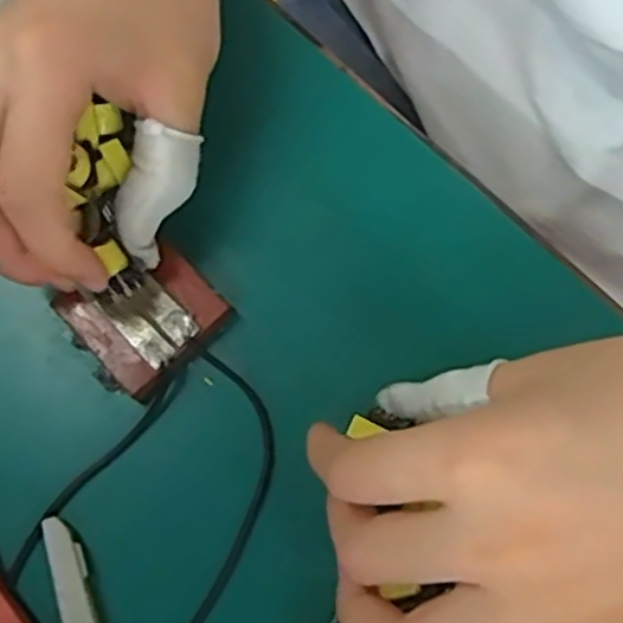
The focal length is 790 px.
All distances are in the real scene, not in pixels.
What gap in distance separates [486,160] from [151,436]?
24.8cm

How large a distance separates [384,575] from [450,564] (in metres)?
0.021

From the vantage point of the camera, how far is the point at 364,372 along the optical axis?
0.296 m

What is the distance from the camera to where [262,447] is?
0.949 feet

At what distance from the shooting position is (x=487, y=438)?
0.676 feet

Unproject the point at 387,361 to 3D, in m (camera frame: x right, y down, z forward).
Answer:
(0.029, 0.019, 0.297)

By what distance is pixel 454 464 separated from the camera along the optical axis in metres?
0.206

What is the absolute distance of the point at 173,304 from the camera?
0.291 m

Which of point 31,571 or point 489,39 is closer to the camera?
point 31,571

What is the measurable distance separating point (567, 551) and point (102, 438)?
16.9cm

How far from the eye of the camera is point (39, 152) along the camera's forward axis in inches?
9.38

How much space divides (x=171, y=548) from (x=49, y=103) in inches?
6.17

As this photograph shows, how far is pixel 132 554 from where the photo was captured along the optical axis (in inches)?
11.09

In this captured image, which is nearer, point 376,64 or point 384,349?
point 384,349

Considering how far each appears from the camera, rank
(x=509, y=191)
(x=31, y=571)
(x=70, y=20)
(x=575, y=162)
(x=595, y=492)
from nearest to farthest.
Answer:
(x=595, y=492)
(x=70, y=20)
(x=31, y=571)
(x=575, y=162)
(x=509, y=191)

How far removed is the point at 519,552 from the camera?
0.203m

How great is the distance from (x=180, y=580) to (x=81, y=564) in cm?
3.5

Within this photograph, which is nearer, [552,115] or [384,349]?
[384,349]

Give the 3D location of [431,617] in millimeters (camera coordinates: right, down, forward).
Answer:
(33, 83, 215)

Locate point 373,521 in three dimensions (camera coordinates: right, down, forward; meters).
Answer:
(0.018, 0.061, 0.230)

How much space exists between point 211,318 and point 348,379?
56 mm

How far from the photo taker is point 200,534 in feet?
0.927

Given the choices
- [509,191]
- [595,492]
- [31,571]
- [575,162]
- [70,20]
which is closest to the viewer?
[595,492]
